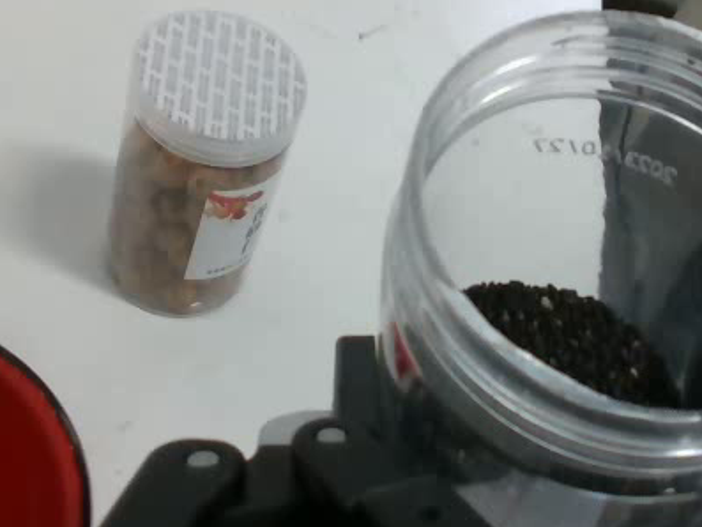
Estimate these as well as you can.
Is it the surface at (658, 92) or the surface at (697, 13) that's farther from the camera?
surface at (697, 13)
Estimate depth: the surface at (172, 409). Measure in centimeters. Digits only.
44.0
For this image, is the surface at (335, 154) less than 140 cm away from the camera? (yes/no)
Yes
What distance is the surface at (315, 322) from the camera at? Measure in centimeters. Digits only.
48.3
